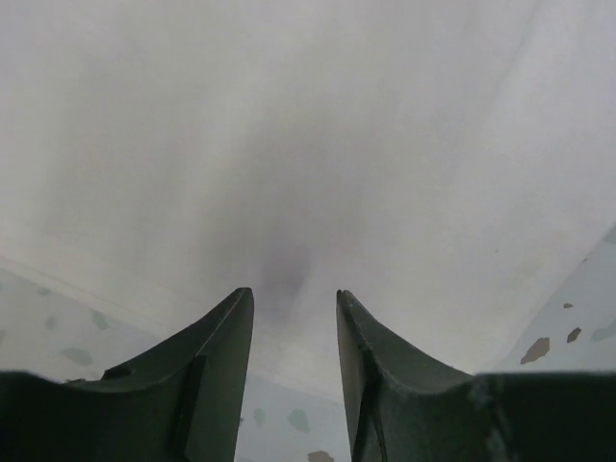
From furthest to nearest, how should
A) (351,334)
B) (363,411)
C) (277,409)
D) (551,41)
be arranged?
(277,409) → (551,41) → (351,334) → (363,411)

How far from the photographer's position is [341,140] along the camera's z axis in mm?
172

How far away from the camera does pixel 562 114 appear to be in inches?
6.83

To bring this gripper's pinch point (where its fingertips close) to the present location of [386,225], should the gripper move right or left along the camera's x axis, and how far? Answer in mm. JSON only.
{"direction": "right", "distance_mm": 44}

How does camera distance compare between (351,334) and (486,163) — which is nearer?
(351,334)

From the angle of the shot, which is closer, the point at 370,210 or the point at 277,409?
the point at 370,210

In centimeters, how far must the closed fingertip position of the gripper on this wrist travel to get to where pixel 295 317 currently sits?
5.7

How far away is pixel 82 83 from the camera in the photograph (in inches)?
6.22

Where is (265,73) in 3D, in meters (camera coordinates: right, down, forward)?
(-0.021, -0.069, 0.161)

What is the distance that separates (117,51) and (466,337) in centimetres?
22.3

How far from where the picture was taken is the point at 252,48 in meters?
0.157

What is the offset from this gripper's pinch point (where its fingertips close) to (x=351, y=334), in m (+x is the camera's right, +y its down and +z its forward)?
(0.018, 0.002, -0.051)

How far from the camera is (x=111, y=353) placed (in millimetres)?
203

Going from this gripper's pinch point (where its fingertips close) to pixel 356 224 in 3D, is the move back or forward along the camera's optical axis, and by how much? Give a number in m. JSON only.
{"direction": "forward", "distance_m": 0.038}

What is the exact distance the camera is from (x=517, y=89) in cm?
16.9

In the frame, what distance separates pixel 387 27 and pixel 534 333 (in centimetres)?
18.3

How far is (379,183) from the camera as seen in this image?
7.08 inches

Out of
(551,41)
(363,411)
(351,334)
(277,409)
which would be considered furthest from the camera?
(277,409)

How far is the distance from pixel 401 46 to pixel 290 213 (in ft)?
0.291

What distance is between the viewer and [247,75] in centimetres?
16.1

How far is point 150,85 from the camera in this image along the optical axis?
160mm

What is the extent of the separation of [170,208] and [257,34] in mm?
87

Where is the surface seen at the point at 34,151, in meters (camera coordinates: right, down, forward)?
(-0.126, -0.037, 0.166)

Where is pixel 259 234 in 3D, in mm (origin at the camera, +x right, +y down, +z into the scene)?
(-27, 0, 185)

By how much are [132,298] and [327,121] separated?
13.3 centimetres

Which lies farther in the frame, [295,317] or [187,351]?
[295,317]
